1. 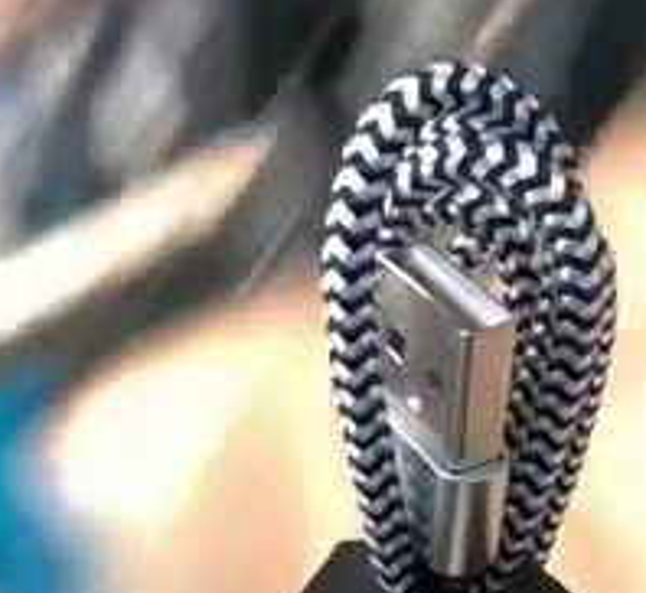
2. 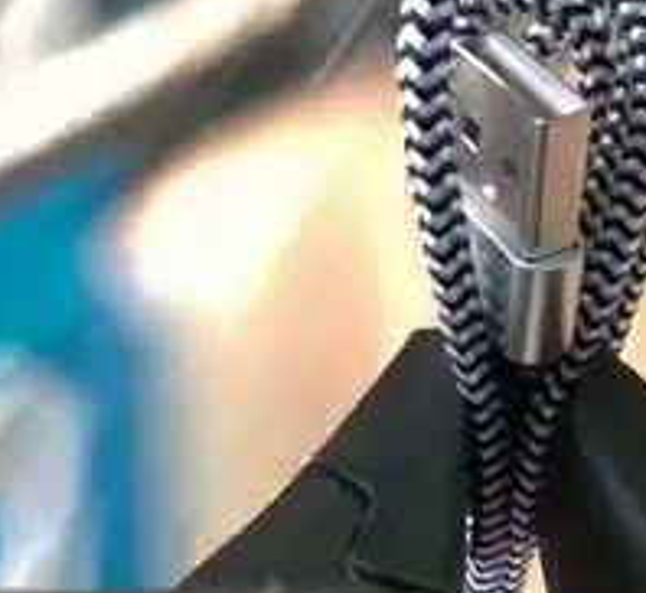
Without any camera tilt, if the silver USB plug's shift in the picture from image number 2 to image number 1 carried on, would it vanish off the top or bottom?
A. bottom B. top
A
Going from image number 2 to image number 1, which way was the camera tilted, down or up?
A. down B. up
B
